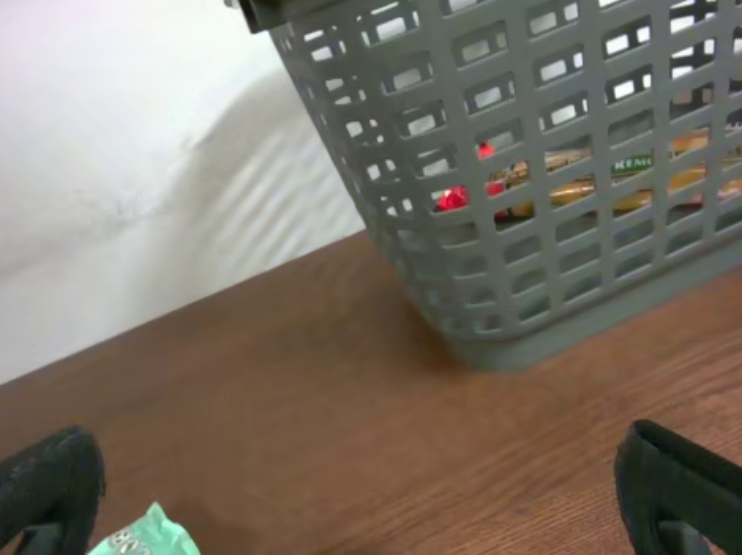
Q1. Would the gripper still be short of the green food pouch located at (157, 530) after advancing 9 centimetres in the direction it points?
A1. yes

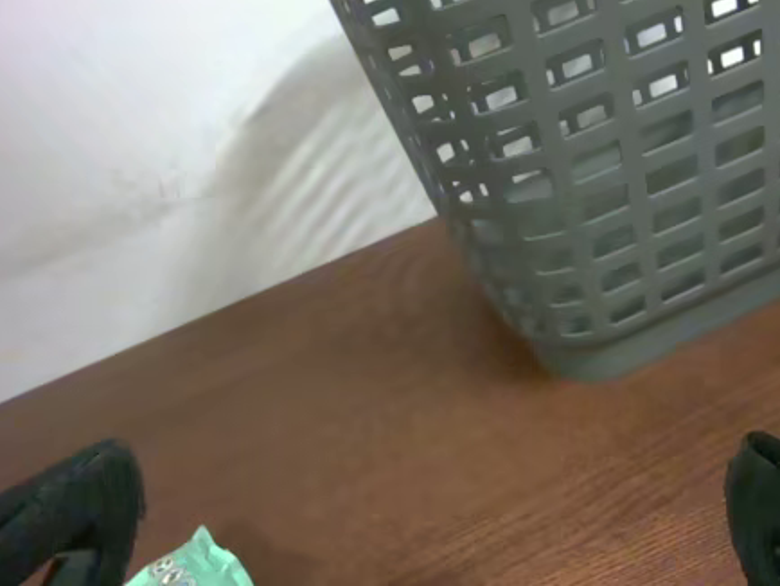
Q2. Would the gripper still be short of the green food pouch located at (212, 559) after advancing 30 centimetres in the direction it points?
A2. no

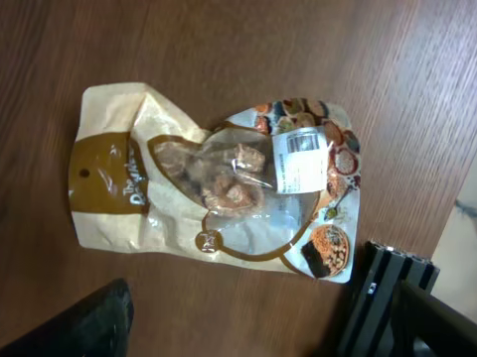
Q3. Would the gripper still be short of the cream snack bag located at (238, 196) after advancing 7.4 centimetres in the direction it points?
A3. yes

